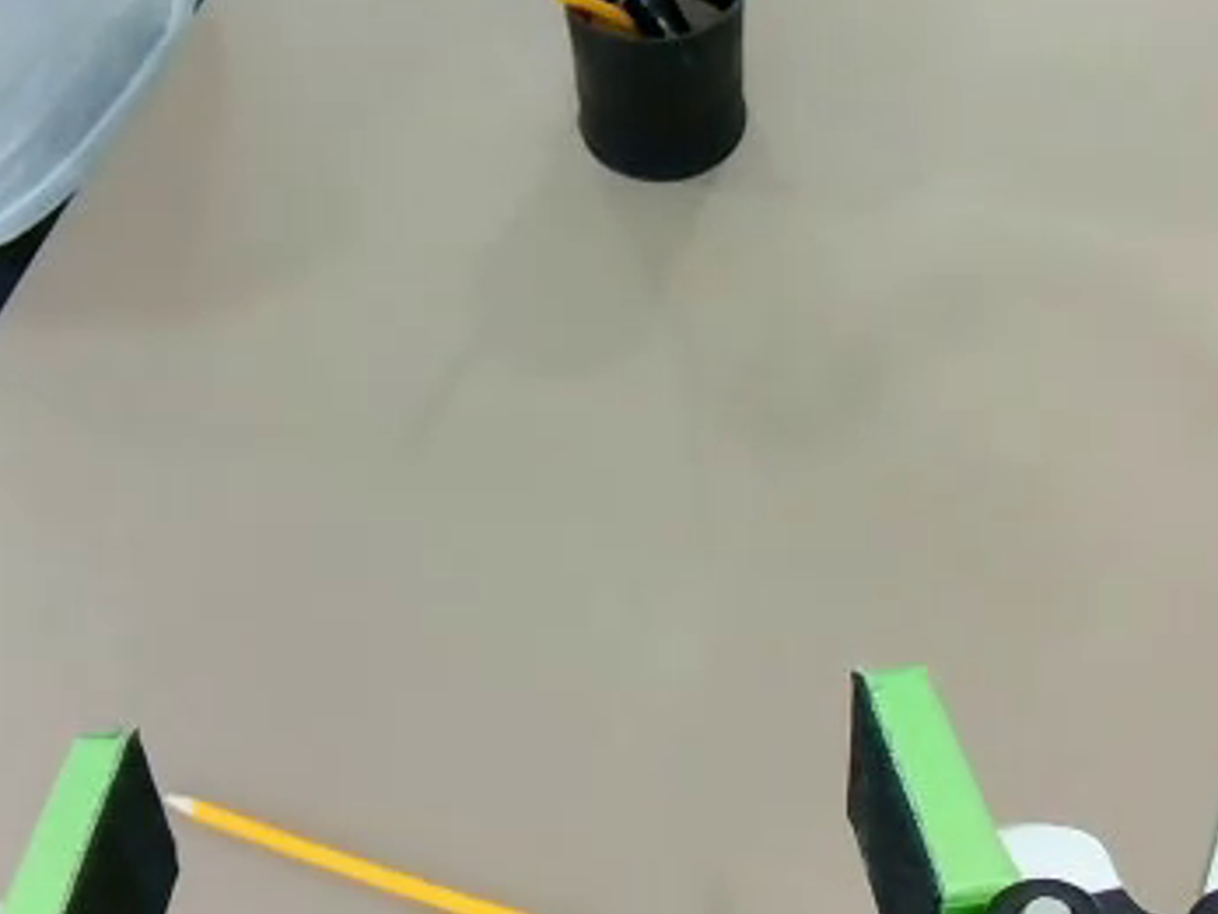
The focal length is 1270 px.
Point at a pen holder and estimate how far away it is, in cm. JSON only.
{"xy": [663, 99], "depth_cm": 54.1}
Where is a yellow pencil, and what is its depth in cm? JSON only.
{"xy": [204, 810], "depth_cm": 48.2}
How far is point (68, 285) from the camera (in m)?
0.621
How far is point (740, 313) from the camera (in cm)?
55.4
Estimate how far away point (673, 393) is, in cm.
54.2
